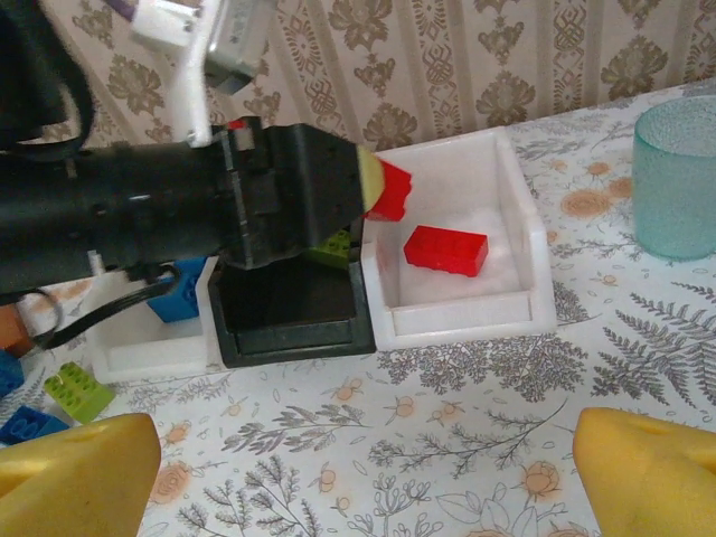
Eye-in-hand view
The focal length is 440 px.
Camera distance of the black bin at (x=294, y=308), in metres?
0.40 m
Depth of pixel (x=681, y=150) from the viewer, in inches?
12 in
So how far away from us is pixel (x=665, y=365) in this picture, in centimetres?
27 cm
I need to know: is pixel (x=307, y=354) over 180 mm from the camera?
yes
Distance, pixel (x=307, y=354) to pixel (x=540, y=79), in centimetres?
42 cm
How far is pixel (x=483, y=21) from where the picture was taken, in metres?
0.46 m
